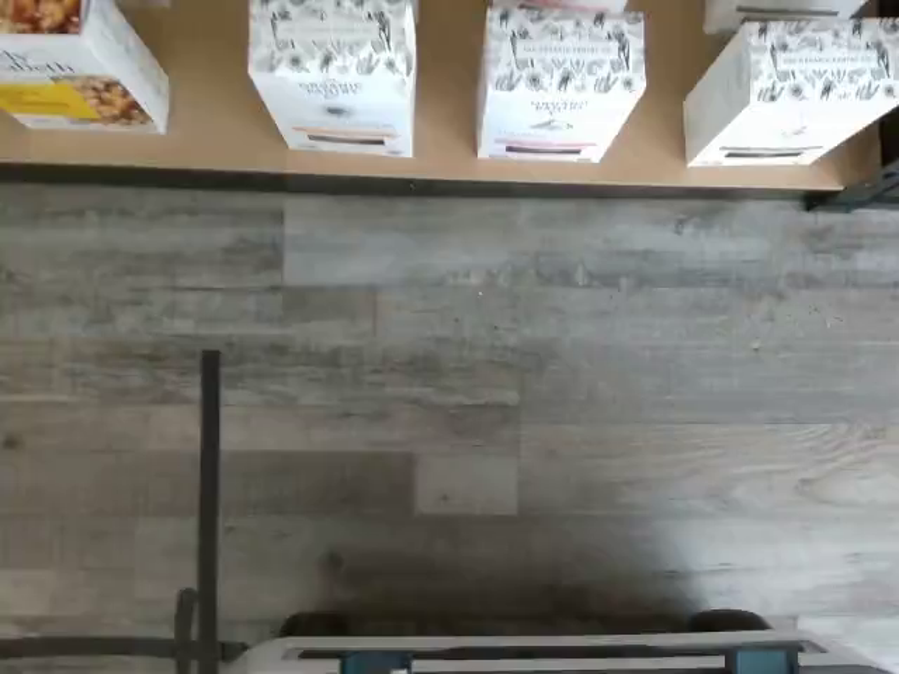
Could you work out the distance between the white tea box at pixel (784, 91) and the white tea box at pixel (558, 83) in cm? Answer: I get 17.2cm.
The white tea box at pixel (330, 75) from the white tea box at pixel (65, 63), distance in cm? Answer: Somewhere around 21.0cm.
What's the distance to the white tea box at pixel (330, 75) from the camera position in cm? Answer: That's 64.1cm.
